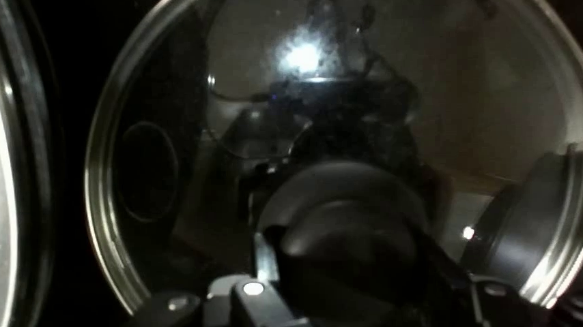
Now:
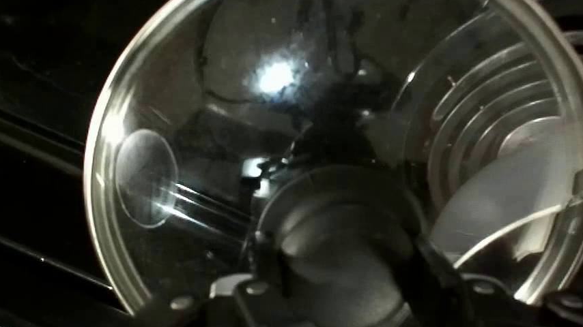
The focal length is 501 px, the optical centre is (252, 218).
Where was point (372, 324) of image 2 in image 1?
moved
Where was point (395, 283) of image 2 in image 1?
moved
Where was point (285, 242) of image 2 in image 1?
moved
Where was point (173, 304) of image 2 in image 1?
on the gripper
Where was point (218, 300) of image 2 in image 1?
on the gripper
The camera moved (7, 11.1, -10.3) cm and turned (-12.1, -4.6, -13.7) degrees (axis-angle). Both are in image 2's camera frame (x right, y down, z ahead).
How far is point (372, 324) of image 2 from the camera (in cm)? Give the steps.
Same point in image 1: it moved, so can't triangulate
Depth: about 15.9 cm
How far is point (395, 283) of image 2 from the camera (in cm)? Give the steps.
Same point in image 1: it moved, so can't triangulate
Depth: about 15.6 cm
